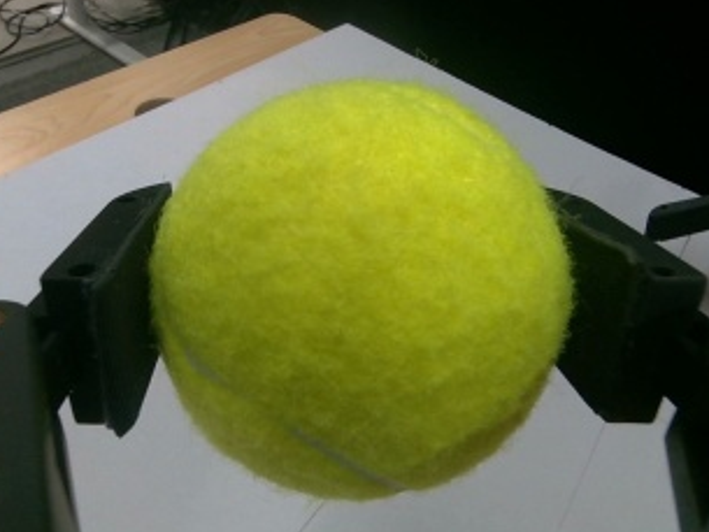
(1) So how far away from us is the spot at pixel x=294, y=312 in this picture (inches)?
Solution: 2.0 inches.
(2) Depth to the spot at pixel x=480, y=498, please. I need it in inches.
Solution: 9.9 inches.
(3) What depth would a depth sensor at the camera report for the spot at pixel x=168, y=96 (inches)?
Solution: 18.2 inches.
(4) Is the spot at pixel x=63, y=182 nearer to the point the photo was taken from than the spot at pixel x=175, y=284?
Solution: No.
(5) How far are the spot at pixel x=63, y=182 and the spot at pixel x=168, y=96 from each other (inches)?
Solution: 6.6 inches.
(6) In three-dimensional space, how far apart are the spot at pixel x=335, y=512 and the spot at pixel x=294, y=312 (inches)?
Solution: 8.3 inches.
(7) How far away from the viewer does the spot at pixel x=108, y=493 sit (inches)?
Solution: 8.4 inches.
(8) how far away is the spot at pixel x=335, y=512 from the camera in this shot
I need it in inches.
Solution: 9.1 inches.
